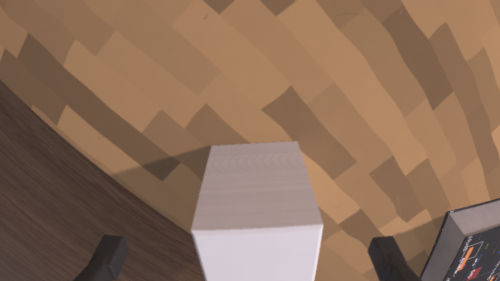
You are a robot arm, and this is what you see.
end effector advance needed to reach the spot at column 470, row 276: 1.4 cm
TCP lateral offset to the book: 17.3 cm right
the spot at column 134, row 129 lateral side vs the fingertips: left
